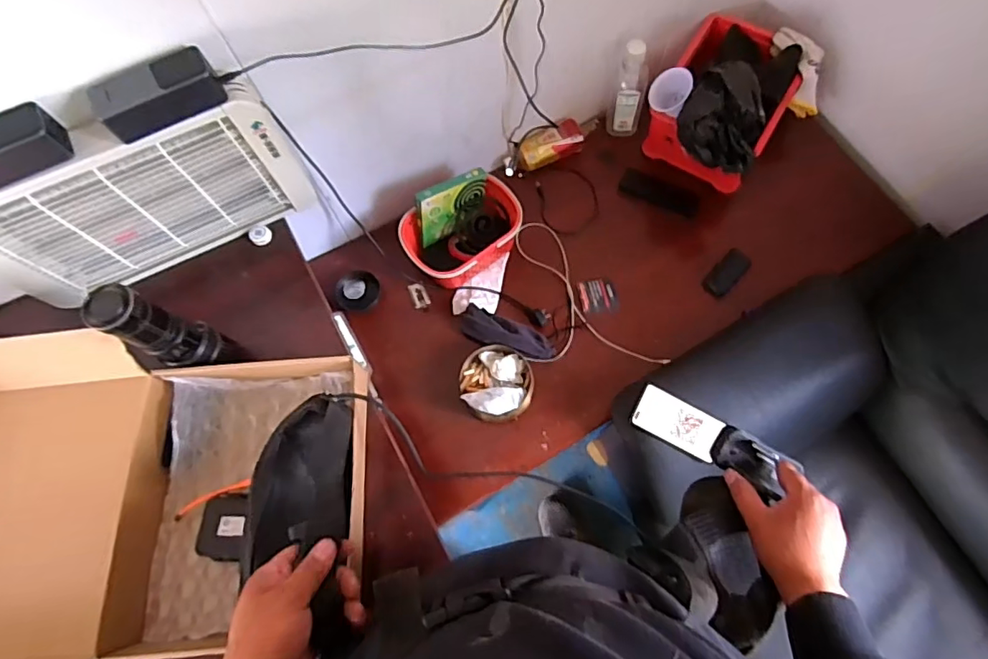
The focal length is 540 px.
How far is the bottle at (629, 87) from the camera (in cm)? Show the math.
Edge pixels: (640, 39), (619, 136)
Actual size ≈ 20.6 cm
Apparent size = √((640 − 619)² + (136 − 39)²) = 99 px
Depth = focal length × actual size ÷ apparent size = 540 × 20.6 ÷ 99 = 112.4 cm
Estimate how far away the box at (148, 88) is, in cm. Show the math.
Edge pixels: (97, 118), (214, 70)
Actual size ≈ 14.6 cm
Apparent size = √((214 − 97)² + (118 − 70)²) = 126 px
Depth = focal length × actual size ÷ apparent size = 540 × 14.6 ÷ 126 = 62.6 cm
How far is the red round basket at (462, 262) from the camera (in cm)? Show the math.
Edge pixels: (405, 254), (521, 204)
Actual size ≈ 25.4 cm
Apparent size = √((521 − 405)² + (254 − 204)²) = 126 px
Depth = focal length × actual size ÷ apparent size = 540 × 25.4 ÷ 126 = 108.9 cm
